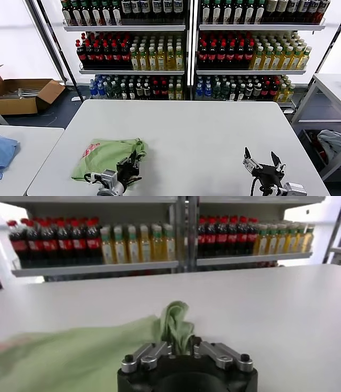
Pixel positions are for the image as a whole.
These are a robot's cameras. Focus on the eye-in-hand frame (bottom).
The spot at <85, 245> is how far from the camera? Write numbers in words.
Ninety-five centimetres
I need to know: is the spot at <273, 344> over 10 centimetres from the camera? Answer yes or no.
Yes
Depth to the spot at <274, 217>, please. Write numbers in words.
One hundred forty-eight centimetres
What's the depth of the spot at <53, 210> in this frame? Write numbers in words.
One hundred thirteen centimetres
Compute the depth of the spot at <155, 313> in camera coordinates. Write numbers in words.
Thirty-seven centimetres
camera to the spot at <68, 325> distance pls
Write numbers in words.
Thirty-three centimetres
For this image, determine the depth of the spot at <302, 277>. Write numbers in words.
Fifty-seven centimetres
